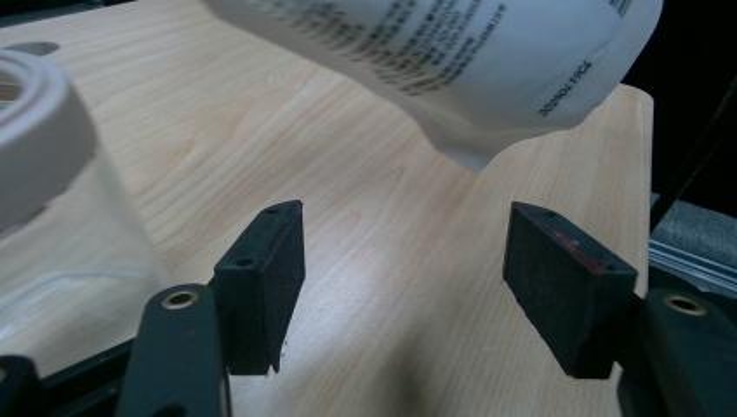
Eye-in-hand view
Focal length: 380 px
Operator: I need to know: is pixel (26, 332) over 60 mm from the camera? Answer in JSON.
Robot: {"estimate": true}
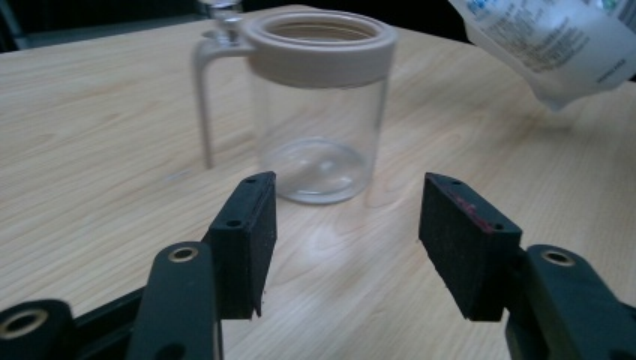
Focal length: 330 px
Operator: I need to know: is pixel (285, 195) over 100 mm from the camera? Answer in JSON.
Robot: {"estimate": true}
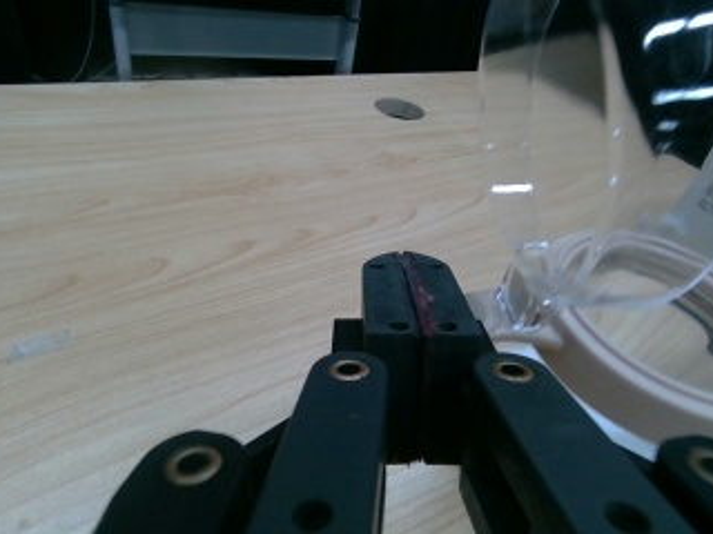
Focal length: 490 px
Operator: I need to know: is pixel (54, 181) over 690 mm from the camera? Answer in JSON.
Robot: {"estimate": false}
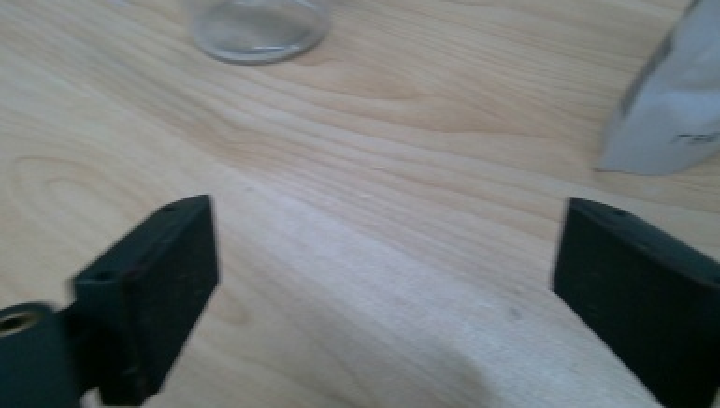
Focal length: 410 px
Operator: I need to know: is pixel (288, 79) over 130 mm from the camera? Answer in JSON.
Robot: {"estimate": true}
